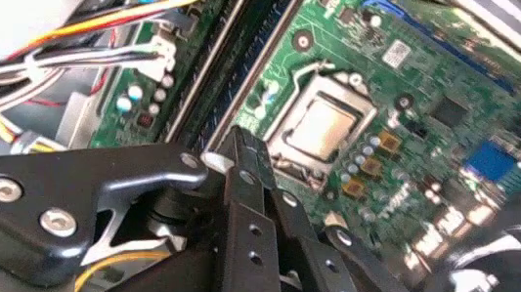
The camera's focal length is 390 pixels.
I want to know how far the processor socket at pixel column 324, row 118 is from the camera. Answer in a sentence. -> The distance from the camera to the processor socket at pixel column 324, row 118 is 22.8 cm.
Give me the longest visible dimension of the processor socket at pixel column 324, row 118. Answer in a sentence. -> The physical length of the processor socket at pixel column 324, row 118 comes to roughly 7.3 cm.
